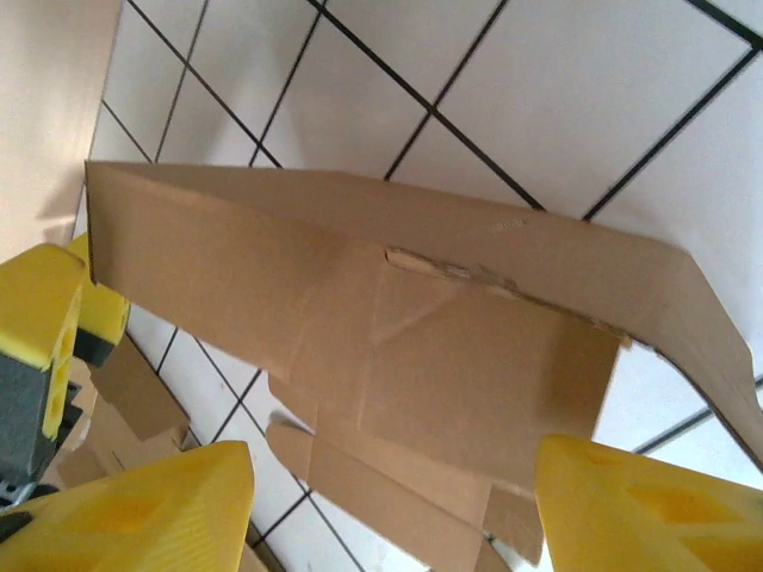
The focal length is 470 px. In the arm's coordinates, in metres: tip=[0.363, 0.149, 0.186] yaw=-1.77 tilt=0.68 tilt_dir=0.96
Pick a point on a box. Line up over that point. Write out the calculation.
Box: pixel (454, 327)
Where the gripper would land: (455, 414)
Gap right in the picture ≈ 0.000 m
Gap up in the picture ≈ 0.021 m
Picture right, in the arm's axes = (cos(yaw), sin(yaw)) = (cos(-1.77), sin(-1.77)) = (-0.198, -0.980)
Picture up, in the arm's axes = (-sin(yaw), cos(yaw)) = (0.980, -0.198)
Move = gap right * picture right + gap up * picture up = 0.000 * (-0.198, -0.980) + 0.021 * (0.980, -0.198) = (0.021, -0.004) m
New position = tip + move = (0.363, 0.149) + (0.021, -0.004) = (0.384, 0.145) m
Length of the move = sqrt(0.021^2 + (-0.004)^2) = 0.021 m
Lined up before the move (within 0.02 m)? 0.021 >= 0.02, so no
